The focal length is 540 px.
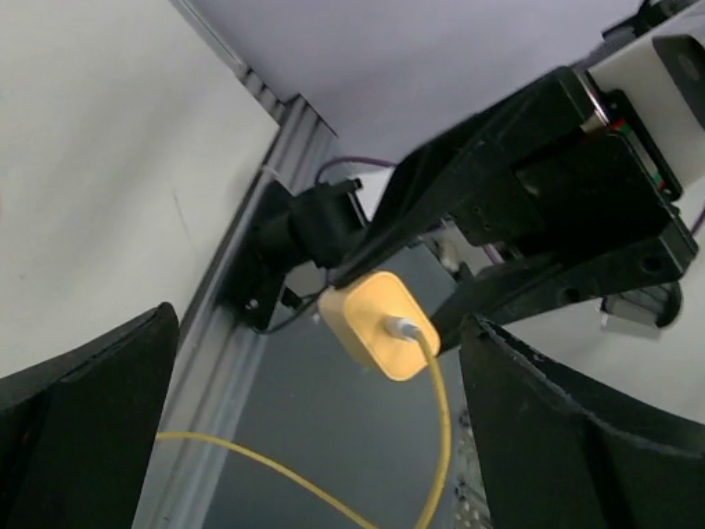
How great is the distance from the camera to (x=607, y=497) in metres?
0.069

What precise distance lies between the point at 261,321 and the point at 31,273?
0.236m

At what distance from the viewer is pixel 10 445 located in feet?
0.242

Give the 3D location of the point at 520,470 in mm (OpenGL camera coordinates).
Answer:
(31, -38, -101)

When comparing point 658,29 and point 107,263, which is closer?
point 658,29

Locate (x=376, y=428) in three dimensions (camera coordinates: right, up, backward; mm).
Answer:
(31, -215, -713)

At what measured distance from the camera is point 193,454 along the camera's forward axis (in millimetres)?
488

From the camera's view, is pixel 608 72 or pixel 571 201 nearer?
pixel 608 72

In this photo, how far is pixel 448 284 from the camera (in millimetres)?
1021

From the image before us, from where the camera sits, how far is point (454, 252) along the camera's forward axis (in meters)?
1.075

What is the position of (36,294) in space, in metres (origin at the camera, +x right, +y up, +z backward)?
(-0.250, -0.024, -0.419)

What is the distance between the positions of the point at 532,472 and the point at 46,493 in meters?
0.080

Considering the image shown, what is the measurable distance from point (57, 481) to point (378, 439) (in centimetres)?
65.7

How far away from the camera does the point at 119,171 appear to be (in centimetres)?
51.8

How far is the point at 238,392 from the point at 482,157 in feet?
1.366

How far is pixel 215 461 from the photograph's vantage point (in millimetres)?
501

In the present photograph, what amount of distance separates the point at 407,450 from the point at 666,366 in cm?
81.1

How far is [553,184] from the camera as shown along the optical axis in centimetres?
22.6

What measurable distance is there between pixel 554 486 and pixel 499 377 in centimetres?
3.0

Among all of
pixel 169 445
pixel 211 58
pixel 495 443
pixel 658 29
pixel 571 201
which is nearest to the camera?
pixel 495 443

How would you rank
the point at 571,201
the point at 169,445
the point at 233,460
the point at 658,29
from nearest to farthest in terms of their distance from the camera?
the point at 658,29 < the point at 571,201 < the point at 169,445 < the point at 233,460

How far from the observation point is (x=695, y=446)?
2.53 inches

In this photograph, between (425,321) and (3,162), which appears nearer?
(425,321)
